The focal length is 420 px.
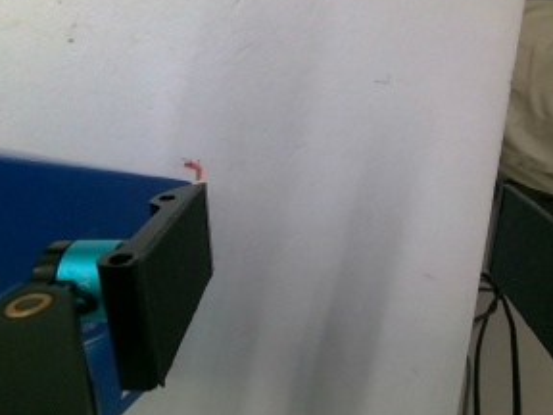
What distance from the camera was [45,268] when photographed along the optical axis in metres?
0.082

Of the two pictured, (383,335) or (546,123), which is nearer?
(383,335)

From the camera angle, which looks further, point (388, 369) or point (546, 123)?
point (546, 123)

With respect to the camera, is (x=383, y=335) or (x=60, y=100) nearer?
(x=383, y=335)

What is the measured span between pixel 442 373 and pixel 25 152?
9.26 inches

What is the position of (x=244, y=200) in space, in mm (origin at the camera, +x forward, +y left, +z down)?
(207, 15, -3)

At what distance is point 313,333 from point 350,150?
9.0cm

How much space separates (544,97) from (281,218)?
0.791 feet

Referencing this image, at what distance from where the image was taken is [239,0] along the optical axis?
209mm

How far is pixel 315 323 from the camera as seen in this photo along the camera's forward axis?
7.93 inches

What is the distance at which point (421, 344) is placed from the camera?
19.4 cm

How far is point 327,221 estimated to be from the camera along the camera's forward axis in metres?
0.201

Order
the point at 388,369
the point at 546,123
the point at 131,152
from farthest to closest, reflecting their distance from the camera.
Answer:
1. the point at 546,123
2. the point at 131,152
3. the point at 388,369

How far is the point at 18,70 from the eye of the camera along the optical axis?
226mm

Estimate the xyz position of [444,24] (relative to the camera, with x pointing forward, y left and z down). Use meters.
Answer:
(0.194, -0.082, -0.089)

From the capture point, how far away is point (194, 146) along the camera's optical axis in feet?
0.694

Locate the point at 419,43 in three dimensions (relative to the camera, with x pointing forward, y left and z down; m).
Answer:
(0.196, -0.070, -0.080)

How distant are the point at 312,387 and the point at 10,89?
0.705ft

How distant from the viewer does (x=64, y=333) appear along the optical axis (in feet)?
0.202

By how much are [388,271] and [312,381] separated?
65 millimetres

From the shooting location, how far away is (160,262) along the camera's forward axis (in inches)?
3.20

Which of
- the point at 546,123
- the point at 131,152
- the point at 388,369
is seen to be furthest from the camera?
the point at 546,123

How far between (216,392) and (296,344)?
47mm
